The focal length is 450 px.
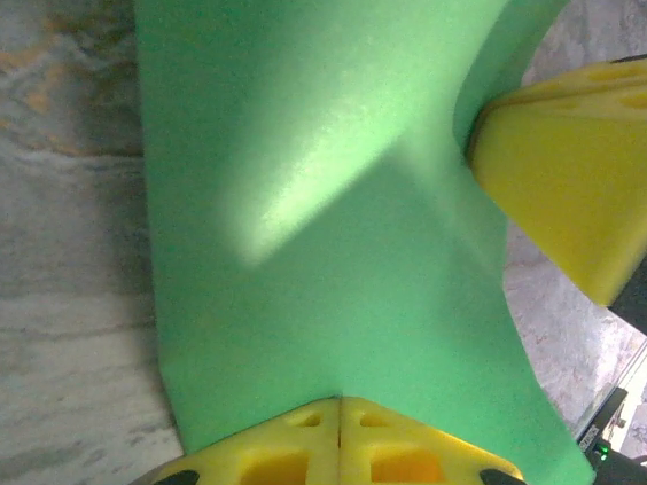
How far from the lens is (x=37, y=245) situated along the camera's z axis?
46mm

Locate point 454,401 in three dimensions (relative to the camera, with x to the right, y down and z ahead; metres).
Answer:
(0.038, 0.046, 0.127)

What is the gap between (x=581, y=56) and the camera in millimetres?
126

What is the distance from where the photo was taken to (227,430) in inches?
2.82

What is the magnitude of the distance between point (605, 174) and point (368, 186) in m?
0.039

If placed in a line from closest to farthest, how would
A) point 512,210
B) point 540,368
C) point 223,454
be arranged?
point 223,454
point 512,210
point 540,368

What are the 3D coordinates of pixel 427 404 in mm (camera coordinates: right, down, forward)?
(27, 43, 117)

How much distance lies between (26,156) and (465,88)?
7.6 cm

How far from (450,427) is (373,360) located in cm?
5.5

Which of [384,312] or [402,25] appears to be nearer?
[402,25]

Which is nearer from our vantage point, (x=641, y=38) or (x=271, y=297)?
(x=271, y=297)

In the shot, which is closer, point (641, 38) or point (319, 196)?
point (319, 196)

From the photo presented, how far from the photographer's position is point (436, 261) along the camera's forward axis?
0.330 feet

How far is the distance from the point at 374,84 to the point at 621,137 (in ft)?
0.132

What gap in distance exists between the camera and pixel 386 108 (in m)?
0.075

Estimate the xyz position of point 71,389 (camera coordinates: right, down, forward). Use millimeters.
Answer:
(-30, 17, 53)

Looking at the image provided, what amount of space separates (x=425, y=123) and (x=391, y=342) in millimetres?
46

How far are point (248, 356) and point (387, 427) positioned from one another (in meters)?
0.027

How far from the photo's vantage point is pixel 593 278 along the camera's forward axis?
0.264ft

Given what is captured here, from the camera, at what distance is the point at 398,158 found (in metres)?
0.082

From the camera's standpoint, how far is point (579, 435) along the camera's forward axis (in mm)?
348

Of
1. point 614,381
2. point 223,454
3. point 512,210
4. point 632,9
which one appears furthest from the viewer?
point 614,381

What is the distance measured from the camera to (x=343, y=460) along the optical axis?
64 millimetres
